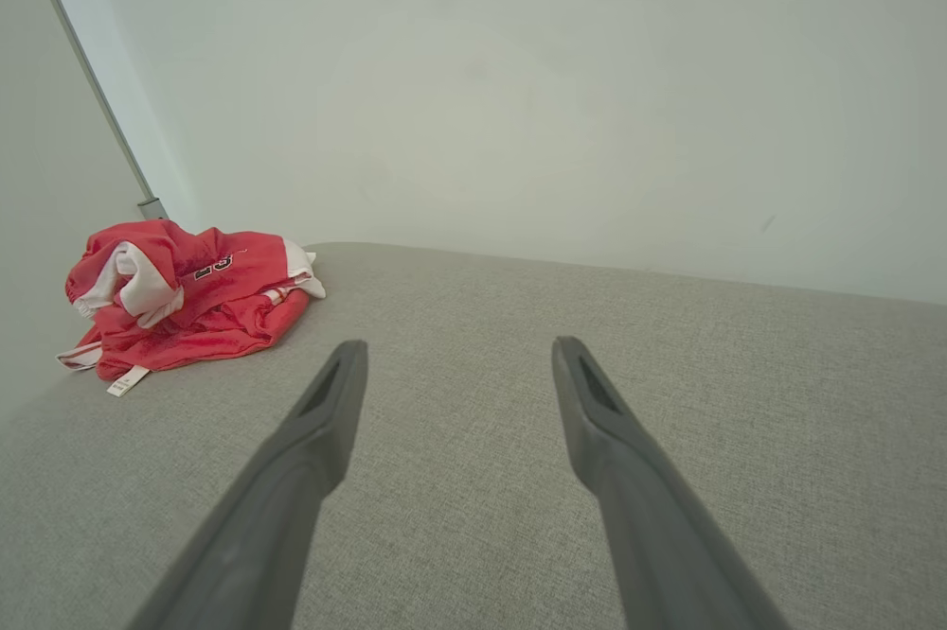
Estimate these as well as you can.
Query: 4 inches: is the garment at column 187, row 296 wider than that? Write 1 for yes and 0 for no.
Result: 1
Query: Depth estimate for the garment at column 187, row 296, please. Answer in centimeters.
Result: Approximately 43.3 centimeters
